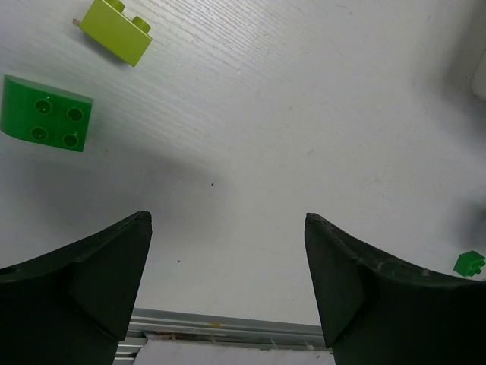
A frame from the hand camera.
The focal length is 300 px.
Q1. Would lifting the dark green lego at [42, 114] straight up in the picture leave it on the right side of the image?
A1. No.

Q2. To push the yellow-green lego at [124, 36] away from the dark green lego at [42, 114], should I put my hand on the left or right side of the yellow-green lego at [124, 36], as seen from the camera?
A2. Left.

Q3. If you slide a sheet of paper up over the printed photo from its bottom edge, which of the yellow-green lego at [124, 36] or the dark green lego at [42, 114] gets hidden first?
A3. The dark green lego.

